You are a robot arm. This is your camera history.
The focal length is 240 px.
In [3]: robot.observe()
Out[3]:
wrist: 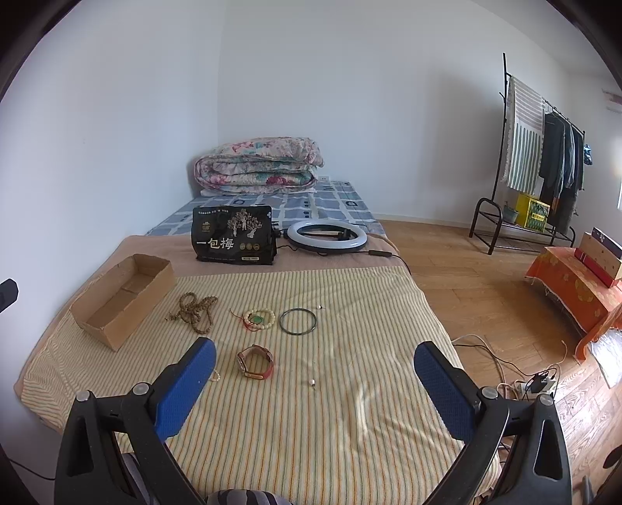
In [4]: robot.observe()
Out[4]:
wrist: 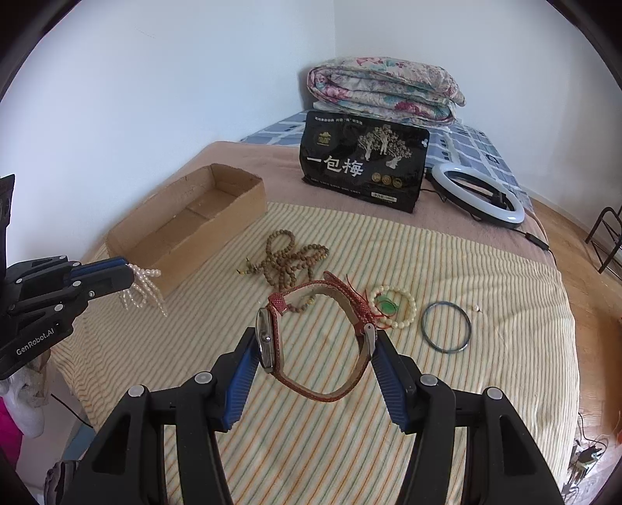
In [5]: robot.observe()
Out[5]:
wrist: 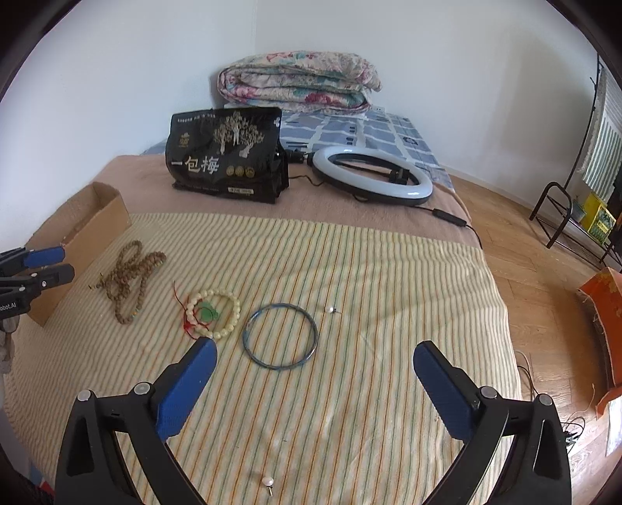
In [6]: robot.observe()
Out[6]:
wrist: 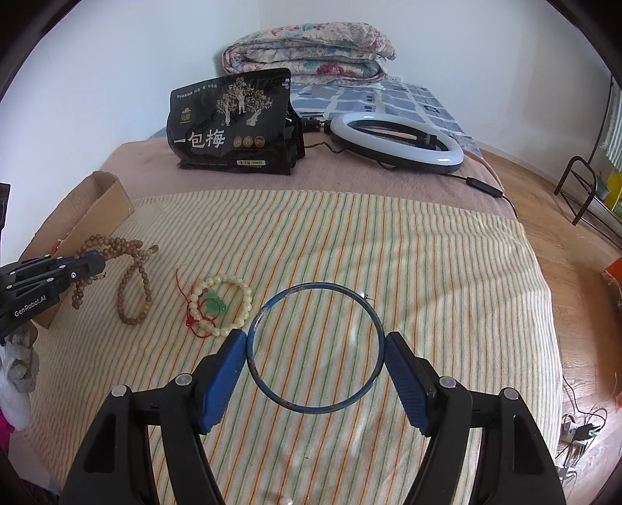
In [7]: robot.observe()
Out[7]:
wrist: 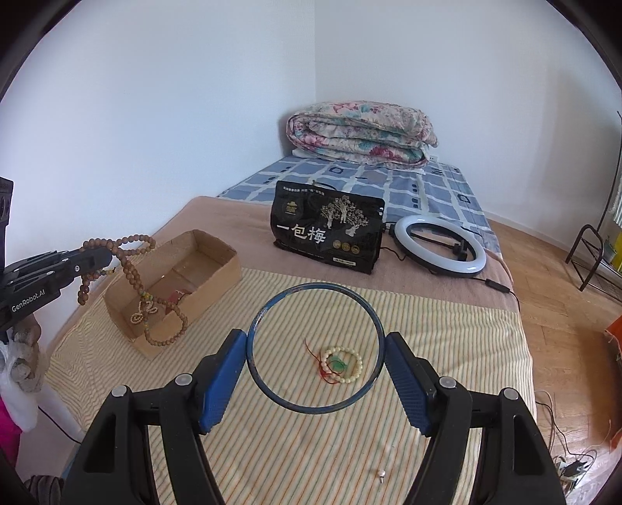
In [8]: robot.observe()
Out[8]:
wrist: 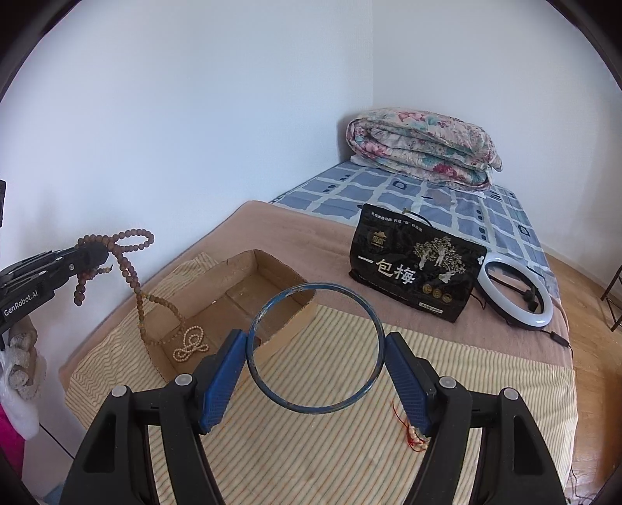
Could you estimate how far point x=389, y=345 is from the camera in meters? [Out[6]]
Roughly 0.10 metres
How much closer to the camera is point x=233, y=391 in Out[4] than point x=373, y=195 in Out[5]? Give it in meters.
0.30 metres
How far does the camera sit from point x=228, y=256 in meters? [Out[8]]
Roughly 0.53 metres
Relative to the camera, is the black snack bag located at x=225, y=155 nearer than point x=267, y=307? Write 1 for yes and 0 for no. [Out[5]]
0
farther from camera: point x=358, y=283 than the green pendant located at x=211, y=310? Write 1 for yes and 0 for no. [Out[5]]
1
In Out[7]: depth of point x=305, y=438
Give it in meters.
Roughly 0.25 metres
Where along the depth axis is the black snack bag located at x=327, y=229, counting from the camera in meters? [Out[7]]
Roughly 0.48 metres
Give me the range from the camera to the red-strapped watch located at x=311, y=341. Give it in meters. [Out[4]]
Roughly 0.25 metres
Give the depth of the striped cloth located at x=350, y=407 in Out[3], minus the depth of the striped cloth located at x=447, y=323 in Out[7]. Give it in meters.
-0.07 metres
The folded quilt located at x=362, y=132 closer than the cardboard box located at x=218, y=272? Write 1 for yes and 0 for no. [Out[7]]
0
